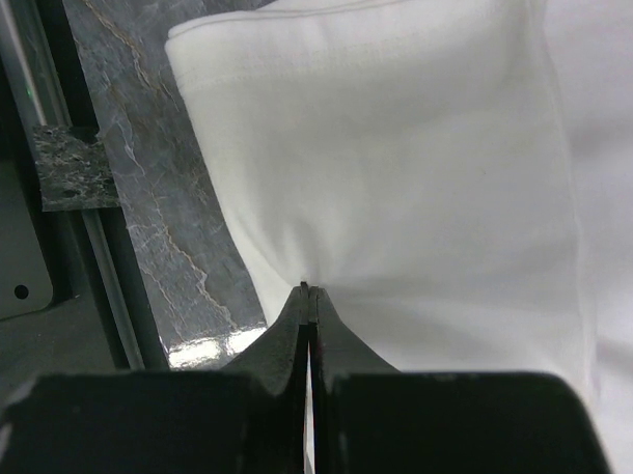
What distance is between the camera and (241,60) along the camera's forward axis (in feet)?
0.521

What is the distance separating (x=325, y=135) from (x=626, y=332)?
0.148 meters

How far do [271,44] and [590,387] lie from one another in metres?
0.192

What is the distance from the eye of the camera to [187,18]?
0.544ft

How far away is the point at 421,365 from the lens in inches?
6.69

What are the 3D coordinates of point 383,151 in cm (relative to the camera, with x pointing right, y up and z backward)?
(2.7, 3.4, -16.2)

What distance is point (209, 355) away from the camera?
7.13 inches

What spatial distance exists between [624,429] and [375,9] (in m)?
0.201

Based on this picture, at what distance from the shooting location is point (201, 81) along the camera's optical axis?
0.532 ft

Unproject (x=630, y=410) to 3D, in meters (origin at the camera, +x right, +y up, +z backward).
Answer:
(0.132, -0.073, -0.168)

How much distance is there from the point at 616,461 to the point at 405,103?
0.574 ft

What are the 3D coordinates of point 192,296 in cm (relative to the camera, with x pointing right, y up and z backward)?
(-5.5, -2.6, -17.9)

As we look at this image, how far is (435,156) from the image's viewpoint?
161mm

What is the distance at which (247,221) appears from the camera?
16.2 cm

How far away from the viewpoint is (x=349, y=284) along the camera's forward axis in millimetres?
163

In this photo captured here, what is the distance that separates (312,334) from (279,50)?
11.4 centimetres

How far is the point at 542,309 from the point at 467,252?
0.132ft

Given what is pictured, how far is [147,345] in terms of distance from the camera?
0.633 ft
